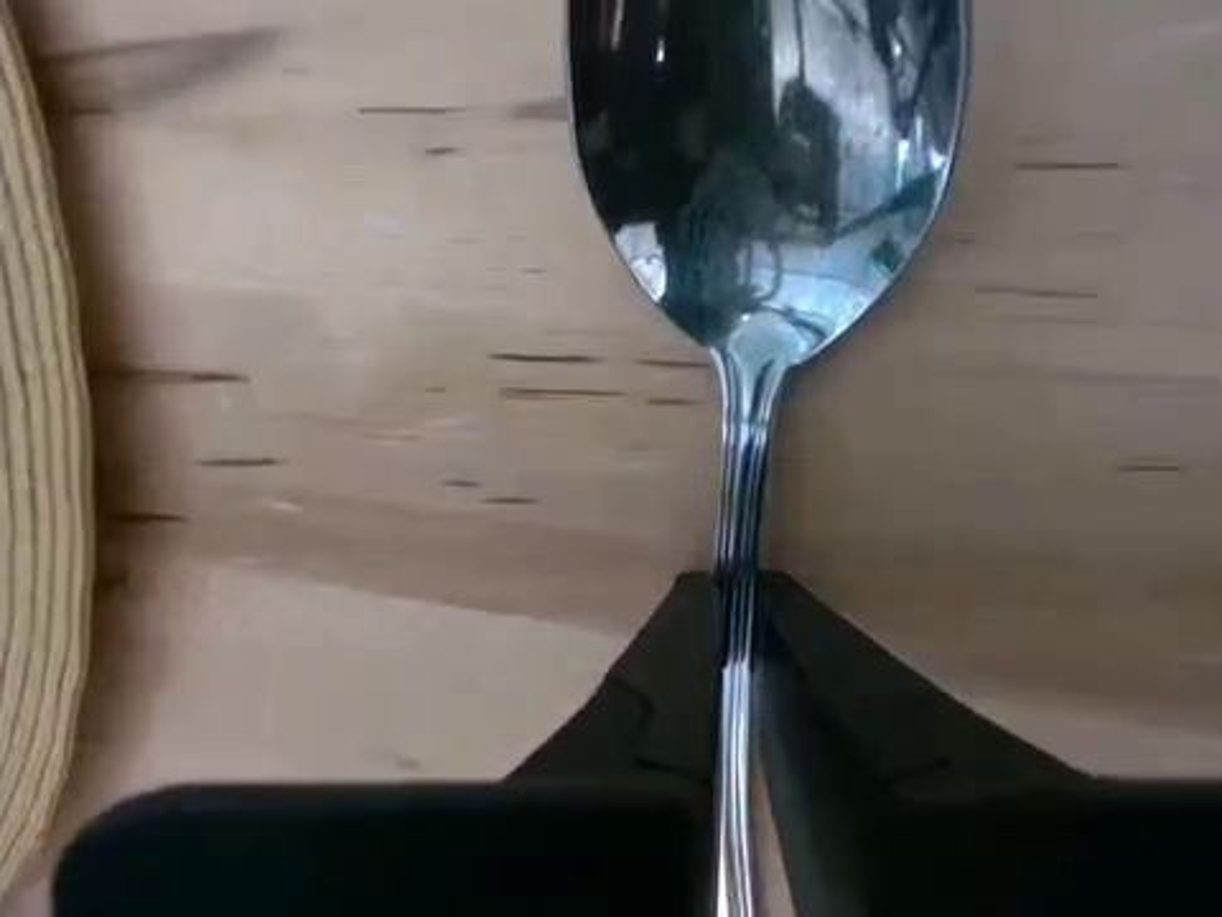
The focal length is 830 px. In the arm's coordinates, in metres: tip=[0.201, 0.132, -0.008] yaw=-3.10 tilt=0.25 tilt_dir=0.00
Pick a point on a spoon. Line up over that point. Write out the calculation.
Spoon: at (762, 154)
Going straight down, the gripper lands at: (738, 586)
Gap right in the picture: about 0.001 m
Gap up in the picture: about 0.056 m
Picture right, in the arm's axes = (cos(yaw), sin(yaw)) = (cos(-3.10), sin(-3.10)) = (-0.999, -0.042)
Picture up, in the arm's axes = (-sin(yaw), cos(yaw)) = (0.042, -0.999)
Move = gap right * picture right + gap up * picture up = 0.001 * (-0.999, -0.042) + 0.056 * (0.042, -0.999) = (0.001, -0.056) m
Goal = tip + move = (0.201, 0.132) + (0.001, -0.056) = (0.202, 0.076) m
Length of the move = sqrt(0.001^2 + (-0.056)^2) = 0.056 m
Lined up before the move (within 0.02 m)? 0.056 >= 0.02, so no
